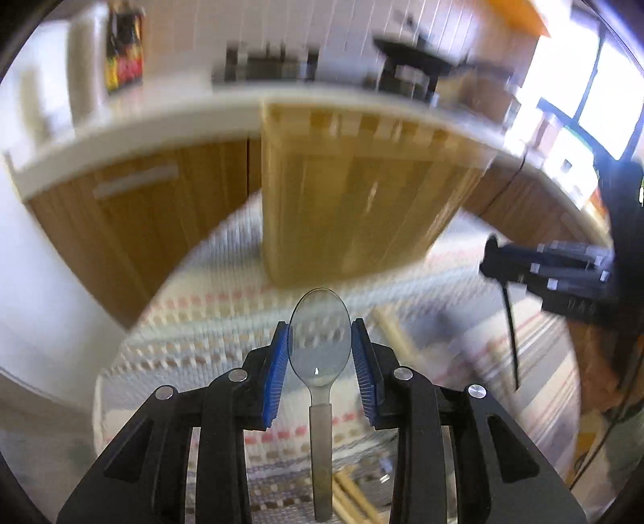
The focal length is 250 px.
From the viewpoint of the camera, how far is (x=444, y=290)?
0.24 m

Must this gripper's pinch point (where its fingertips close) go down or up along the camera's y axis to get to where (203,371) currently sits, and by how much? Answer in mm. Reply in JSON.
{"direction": "down", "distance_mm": 42}

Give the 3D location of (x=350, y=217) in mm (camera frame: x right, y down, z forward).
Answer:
(18, -32, 155)

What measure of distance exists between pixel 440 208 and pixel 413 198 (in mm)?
39

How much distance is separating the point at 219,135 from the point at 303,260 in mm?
211

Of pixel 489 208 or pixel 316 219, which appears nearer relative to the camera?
pixel 316 219

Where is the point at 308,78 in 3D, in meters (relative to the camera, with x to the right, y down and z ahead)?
(-0.026, -0.367, 0.379)

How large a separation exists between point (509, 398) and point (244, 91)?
0.47 metres

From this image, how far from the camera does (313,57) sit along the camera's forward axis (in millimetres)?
446

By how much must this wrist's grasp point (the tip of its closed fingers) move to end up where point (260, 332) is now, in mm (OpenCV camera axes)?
(-48, 16, 55)

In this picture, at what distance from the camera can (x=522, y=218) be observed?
768 mm

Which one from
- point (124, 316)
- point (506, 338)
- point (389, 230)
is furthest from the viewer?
point (124, 316)

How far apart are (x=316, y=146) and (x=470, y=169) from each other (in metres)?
0.12

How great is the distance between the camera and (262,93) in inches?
9.83

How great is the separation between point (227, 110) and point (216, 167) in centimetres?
8.7

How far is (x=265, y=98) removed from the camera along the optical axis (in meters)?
0.24

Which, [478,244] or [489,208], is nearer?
[478,244]

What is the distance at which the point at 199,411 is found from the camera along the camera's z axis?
0.06 meters

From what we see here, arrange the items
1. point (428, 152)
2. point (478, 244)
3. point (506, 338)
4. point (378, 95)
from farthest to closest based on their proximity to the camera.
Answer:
point (378, 95) → point (478, 244) → point (506, 338) → point (428, 152)

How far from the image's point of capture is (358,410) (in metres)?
0.16

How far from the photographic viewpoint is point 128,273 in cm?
36.7

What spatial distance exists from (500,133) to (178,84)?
45.39 inches

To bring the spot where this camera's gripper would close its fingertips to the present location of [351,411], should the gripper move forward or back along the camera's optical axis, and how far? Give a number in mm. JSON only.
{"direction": "forward", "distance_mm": 29}

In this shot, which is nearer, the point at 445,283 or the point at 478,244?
the point at 445,283

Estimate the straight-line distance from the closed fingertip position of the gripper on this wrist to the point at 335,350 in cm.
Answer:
1.5

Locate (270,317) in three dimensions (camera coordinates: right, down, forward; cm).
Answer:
(-4.2, 4.0, 19.5)

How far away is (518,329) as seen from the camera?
0.23 meters
